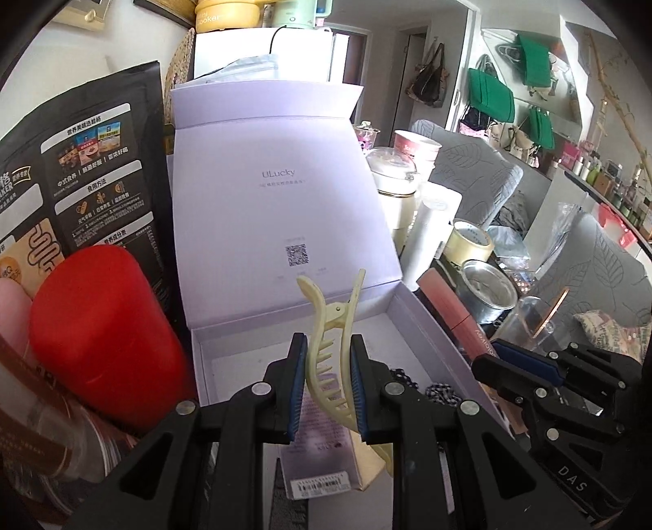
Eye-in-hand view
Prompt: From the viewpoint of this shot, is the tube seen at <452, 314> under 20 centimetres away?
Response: Yes

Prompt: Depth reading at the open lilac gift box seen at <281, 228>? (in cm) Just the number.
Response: 23

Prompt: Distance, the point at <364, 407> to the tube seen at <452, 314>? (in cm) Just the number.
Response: 9

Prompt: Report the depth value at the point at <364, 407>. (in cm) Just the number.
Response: 7

